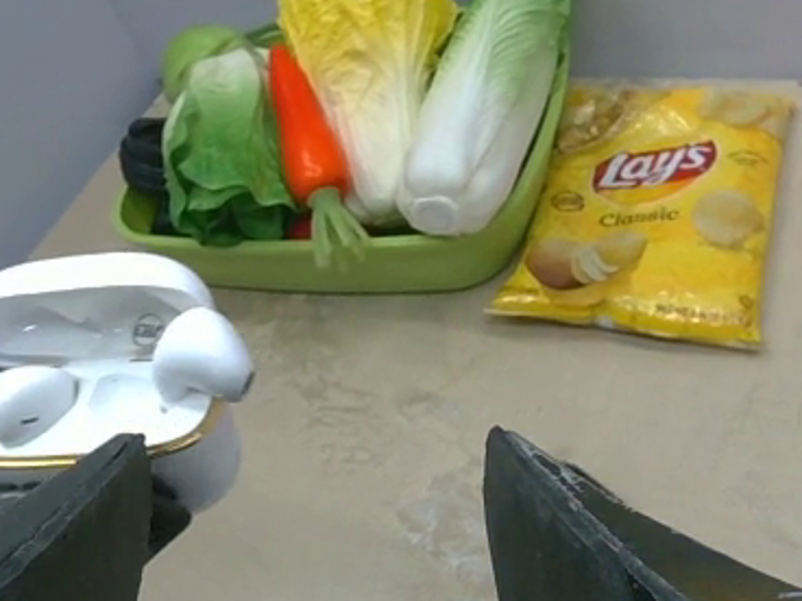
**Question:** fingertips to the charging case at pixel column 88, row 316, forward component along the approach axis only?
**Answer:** 26mm

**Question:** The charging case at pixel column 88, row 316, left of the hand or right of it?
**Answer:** left

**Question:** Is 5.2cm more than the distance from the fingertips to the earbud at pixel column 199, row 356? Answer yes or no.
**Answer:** yes

